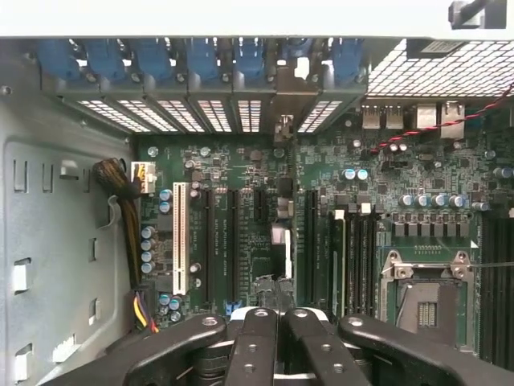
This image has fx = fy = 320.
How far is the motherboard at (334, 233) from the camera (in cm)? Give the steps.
Real span ≈ 27.7 cm
Edge pixels: (141, 235), (487, 233)
Span in the image = √((487 − 141)² + (235 − 233)²) = 346 px
Depth = focal length × real span ÷ span in the image = 320 × 27.7 ÷ 346 = 25.6 cm
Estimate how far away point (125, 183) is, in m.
0.19
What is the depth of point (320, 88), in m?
0.15
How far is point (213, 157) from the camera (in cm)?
25.3
